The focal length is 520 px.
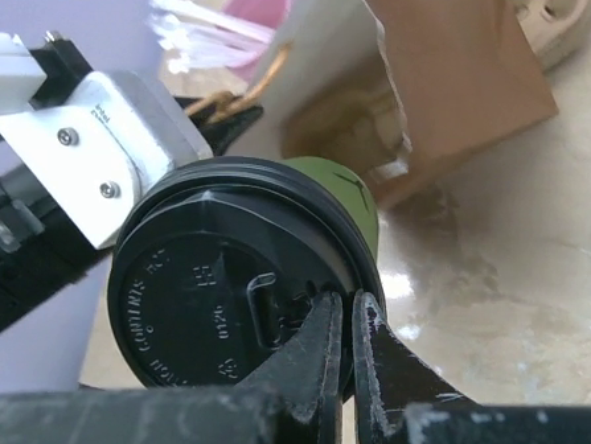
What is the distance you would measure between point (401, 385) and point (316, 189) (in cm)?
7.8

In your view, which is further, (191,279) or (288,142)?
(288,142)

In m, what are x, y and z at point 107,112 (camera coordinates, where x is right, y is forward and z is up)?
(-0.055, 0.162, 0.032)

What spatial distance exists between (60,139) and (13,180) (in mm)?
85

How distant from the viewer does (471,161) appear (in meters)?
0.509

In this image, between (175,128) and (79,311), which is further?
(79,311)

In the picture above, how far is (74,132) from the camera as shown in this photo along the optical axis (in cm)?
16.3

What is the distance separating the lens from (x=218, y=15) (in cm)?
56.1

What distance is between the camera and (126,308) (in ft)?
0.535

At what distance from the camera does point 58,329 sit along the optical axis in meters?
0.829

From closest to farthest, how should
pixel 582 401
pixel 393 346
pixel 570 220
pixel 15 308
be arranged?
pixel 582 401, pixel 393 346, pixel 15 308, pixel 570 220

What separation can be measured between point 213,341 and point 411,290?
1.250 ft

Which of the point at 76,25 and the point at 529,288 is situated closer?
the point at 529,288

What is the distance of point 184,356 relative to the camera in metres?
0.162

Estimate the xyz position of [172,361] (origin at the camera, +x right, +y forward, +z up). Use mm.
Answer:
(-38, 164, -43)

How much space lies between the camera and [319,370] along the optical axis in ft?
0.285

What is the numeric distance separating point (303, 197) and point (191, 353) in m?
0.060

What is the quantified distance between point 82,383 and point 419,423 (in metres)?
0.882

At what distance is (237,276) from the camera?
14.9 cm

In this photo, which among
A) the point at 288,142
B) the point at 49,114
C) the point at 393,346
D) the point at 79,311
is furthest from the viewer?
the point at 79,311

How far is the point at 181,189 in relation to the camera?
0.499 feet

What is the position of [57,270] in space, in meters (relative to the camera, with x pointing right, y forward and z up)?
(-0.103, 0.239, -0.021)

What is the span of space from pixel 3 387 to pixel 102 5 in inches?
24.07
